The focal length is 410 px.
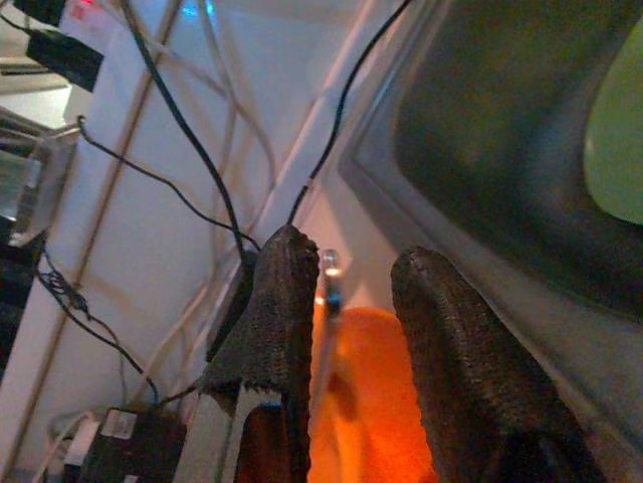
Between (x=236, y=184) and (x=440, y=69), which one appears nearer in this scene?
(x=440, y=69)

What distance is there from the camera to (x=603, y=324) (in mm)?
127

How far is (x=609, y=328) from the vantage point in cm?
12.4

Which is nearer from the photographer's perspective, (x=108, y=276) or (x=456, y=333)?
(x=456, y=333)

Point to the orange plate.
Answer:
(372, 391)

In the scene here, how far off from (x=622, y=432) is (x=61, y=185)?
0.47 meters

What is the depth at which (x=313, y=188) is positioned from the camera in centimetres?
44.4

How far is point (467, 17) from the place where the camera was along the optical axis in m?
0.33

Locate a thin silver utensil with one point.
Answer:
(328, 291)

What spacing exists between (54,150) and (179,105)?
120 mm

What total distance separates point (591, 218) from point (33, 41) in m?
0.55

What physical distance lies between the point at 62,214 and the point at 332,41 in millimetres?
333

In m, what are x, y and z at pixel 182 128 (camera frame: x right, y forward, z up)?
(-0.127, 0.356, 0.099)

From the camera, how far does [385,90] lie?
1.204ft

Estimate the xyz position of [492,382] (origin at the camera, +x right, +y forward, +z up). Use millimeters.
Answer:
(26, 62, -22)

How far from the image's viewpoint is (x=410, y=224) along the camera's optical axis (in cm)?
24.9

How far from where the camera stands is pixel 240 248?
0.43 meters

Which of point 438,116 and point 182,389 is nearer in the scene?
point 438,116

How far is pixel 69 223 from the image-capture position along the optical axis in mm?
426
